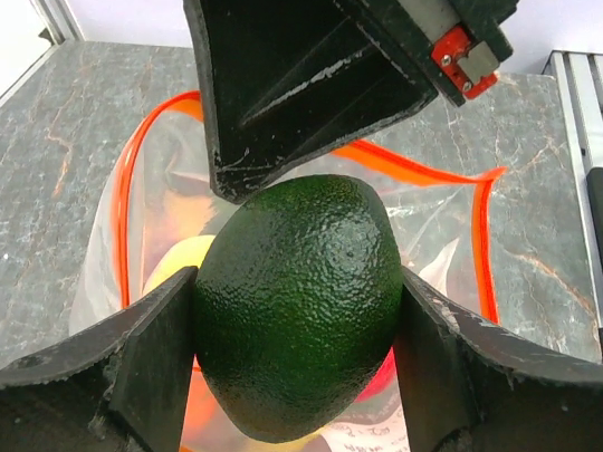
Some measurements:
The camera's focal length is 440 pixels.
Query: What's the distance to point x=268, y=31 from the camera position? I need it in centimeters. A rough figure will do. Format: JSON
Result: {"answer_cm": 11}
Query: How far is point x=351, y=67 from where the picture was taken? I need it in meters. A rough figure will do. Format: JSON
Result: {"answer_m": 0.12}
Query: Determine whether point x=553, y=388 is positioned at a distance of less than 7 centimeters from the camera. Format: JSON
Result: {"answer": true}
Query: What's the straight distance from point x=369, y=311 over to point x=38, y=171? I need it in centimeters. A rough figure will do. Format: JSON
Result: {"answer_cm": 51}
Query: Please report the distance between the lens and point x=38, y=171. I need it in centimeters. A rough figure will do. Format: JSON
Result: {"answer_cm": 50}
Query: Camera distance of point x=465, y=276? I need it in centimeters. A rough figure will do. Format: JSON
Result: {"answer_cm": 38}
